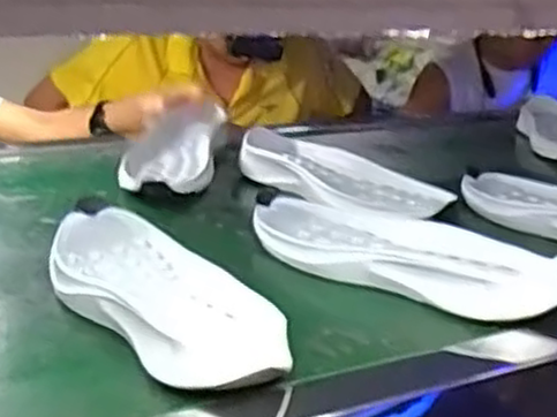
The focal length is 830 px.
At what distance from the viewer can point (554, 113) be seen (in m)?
1.260

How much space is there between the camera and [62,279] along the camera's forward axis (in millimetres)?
624

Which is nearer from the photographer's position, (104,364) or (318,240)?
(104,364)

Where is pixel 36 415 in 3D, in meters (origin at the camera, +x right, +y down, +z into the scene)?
(-0.138, 0.118, 0.476)

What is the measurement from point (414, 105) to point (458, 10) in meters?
1.953

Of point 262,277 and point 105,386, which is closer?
point 105,386

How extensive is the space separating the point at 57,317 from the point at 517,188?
0.548 meters

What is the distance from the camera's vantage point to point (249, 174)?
3.162 feet

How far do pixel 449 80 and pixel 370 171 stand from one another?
46.83 inches

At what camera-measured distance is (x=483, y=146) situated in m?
1.306

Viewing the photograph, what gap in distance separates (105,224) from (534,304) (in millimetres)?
359

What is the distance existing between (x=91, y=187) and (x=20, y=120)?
0.579 meters

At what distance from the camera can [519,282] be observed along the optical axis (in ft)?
2.008

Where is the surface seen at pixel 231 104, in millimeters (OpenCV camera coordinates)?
(-100, -221, 1761)

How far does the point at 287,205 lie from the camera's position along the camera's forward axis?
0.799 meters

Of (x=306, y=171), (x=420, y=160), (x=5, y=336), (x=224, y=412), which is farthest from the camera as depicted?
(x=420, y=160)

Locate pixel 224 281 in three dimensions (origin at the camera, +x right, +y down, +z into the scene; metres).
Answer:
(-0.040, 0.054, 0.614)

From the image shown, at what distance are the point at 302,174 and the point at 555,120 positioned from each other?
51.6 centimetres

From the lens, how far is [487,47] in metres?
2.079

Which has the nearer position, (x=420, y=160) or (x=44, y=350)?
(x=44, y=350)

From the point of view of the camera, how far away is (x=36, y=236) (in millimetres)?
755

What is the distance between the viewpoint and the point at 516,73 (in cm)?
213.0

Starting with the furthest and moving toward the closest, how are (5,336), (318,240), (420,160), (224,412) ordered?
(420,160)
(318,240)
(5,336)
(224,412)
